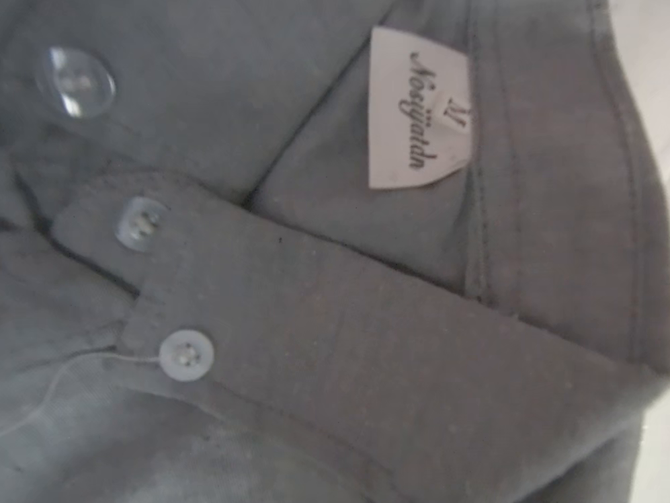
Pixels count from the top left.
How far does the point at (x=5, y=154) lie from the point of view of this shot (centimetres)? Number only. 9.8
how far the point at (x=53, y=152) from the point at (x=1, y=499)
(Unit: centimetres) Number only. 6.5
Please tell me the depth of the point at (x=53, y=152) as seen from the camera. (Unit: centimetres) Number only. 9.9
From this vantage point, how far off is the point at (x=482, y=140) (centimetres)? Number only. 10.1
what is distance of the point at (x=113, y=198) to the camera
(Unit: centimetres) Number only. 10.2
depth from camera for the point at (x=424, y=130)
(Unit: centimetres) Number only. 10.3
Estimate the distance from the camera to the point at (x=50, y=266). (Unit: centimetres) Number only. 10.3
